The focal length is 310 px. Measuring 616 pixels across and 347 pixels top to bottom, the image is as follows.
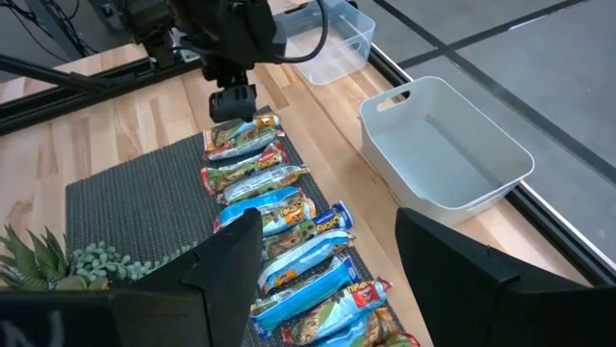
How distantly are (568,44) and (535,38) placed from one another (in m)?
0.180

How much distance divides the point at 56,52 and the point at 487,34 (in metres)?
2.522

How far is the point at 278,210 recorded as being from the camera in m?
0.418

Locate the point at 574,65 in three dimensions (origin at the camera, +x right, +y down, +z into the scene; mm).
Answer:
(1560, -609, 1798)

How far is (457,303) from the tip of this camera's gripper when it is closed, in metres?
0.046

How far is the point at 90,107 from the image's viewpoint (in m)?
0.616

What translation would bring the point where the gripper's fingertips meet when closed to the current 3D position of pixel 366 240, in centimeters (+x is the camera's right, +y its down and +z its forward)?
(6.8, 7.2, 29.6)

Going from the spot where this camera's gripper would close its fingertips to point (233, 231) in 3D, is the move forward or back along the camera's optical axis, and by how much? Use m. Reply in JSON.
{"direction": "back", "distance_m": 0.025}

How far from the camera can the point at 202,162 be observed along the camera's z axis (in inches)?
19.95

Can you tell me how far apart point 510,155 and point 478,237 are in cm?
10.9

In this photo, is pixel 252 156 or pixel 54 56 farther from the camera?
pixel 54 56

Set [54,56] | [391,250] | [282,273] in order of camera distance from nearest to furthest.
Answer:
[282,273], [391,250], [54,56]

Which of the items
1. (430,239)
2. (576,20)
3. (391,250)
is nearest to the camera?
(430,239)

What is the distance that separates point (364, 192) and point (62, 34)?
1688mm

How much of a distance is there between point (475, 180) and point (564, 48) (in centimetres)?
211.0

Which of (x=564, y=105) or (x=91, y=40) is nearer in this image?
(x=564, y=105)

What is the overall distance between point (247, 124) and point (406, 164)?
25.5 centimetres

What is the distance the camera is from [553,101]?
1650 mm

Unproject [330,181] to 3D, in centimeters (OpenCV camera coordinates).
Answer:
(3.7, 1.7, 46.2)

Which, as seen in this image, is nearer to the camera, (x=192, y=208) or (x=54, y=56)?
(x=192, y=208)

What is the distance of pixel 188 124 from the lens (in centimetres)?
56.1

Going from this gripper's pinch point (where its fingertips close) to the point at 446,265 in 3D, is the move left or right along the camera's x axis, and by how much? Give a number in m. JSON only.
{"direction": "right", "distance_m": 0.024}

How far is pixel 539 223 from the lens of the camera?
1.275 ft

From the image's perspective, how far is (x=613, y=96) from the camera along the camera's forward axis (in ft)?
5.345

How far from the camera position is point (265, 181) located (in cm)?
44.5

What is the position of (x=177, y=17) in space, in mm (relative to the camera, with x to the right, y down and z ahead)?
(-138, -165, 337)

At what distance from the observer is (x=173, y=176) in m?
0.494
